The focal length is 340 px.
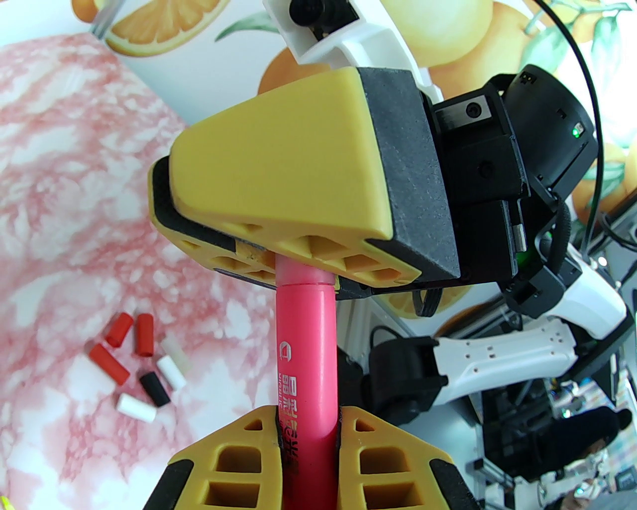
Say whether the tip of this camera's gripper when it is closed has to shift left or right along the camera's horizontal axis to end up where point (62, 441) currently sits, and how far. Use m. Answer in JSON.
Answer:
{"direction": "left", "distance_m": 0.177}

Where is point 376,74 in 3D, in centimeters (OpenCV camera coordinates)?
(1.4, -3.8, 6.3)

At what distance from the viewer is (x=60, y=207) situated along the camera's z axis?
0.867 ft

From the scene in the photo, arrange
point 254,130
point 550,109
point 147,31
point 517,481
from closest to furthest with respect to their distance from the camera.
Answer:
point 254,130 → point 550,109 → point 147,31 → point 517,481

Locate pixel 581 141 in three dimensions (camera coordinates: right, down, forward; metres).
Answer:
(0.145, -0.061, 0.122)

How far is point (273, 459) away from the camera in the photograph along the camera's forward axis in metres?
0.063

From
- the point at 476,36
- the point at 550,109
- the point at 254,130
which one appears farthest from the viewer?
the point at 476,36

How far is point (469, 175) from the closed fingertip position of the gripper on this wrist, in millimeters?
91

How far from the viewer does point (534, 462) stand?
1.612m

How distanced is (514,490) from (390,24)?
3.449ft

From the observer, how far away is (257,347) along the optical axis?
37.1cm

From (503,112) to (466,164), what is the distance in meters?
0.025

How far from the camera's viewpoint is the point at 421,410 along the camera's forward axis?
0.995 ft

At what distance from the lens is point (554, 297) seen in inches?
7.04

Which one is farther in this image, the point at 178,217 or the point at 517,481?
the point at 517,481

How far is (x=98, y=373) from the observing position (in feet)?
0.723

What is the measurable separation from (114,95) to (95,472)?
500 millimetres

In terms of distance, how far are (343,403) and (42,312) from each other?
0.334m

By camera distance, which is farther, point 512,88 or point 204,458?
point 512,88

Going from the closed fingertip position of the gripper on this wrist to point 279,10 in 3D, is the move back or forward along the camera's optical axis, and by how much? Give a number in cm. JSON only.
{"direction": "forward", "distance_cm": 2.5}

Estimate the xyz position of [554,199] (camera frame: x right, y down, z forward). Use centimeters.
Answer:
(14.1, -3.3, 15.0)

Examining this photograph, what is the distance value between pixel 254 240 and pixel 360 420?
0.176 ft

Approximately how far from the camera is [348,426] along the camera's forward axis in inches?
3.04

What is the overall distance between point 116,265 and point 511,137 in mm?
328

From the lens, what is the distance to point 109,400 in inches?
8.44

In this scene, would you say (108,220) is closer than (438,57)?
Yes

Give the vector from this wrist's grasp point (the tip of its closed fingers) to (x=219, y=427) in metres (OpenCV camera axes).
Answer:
(-0.079, 0.114, 0.184)
